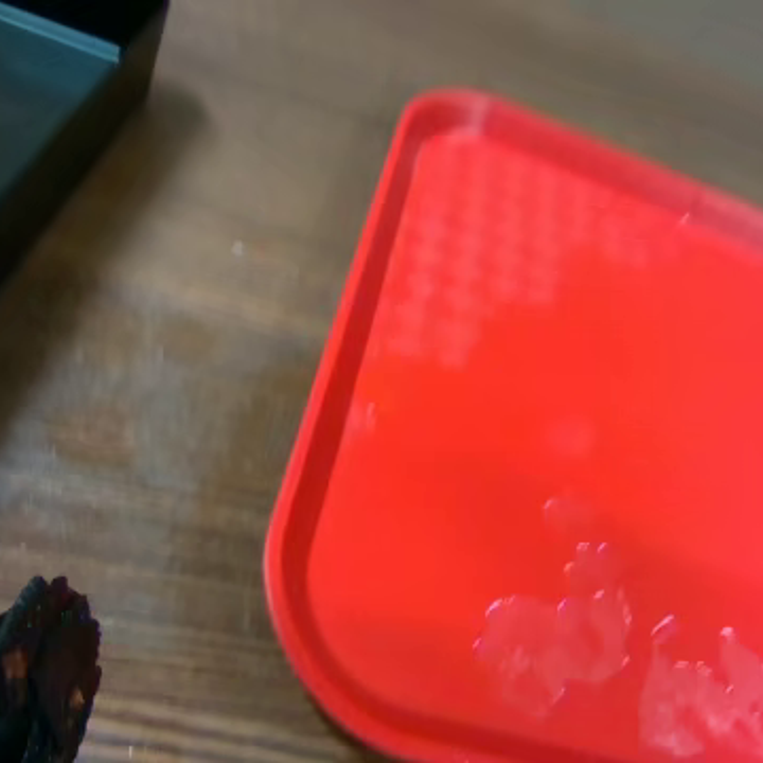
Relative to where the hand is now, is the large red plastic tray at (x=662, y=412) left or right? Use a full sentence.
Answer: The lateral correction needed for the large red plastic tray at (x=662, y=412) is to the right.
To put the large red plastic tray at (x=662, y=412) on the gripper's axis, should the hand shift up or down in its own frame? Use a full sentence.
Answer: In gripper coordinates, the vertical direction toward the large red plastic tray at (x=662, y=412) is down.
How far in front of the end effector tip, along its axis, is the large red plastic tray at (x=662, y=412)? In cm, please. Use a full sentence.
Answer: Depth-wise, along the approach, the large red plastic tray at (x=662, y=412) lies in front of the fingers by 17.0 cm.
